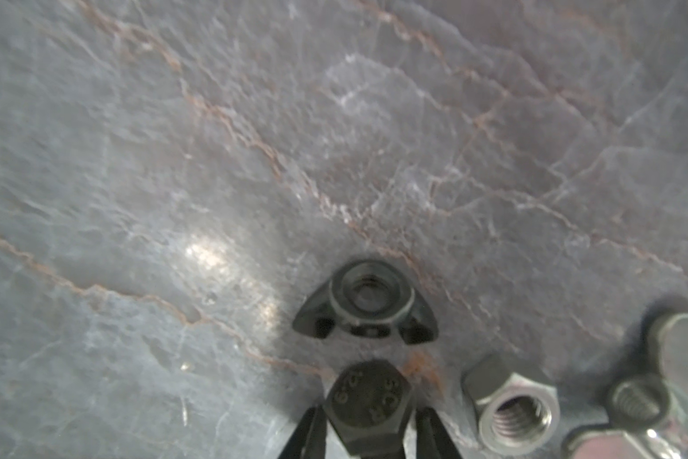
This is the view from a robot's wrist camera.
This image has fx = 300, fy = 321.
If a tracker's offset is estimated x minus true x (rightward positive), and it put the estimate on the black screw at (371, 433) when the truth was the silver wing nut at (646, 423), is the offset positive or negative? Return JSON. -> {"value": "negative"}
In a per-half count of items, which half's total, left or right, does the silver hex nut at (514, 414) not add to? Return JSON. -> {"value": "left"}
If the items were numbered upward starting from the bottom of the picture, which of the silver wing nut at (646, 423) or the black wing nut at (364, 304) gets the larger number? Return JSON. -> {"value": "the black wing nut"}
Reading this photo left to right like a line of text, which comes first, the silver wing nut at (646, 423) or the black wing nut at (364, 304)? Return JSON. -> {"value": "the black wing nut"}
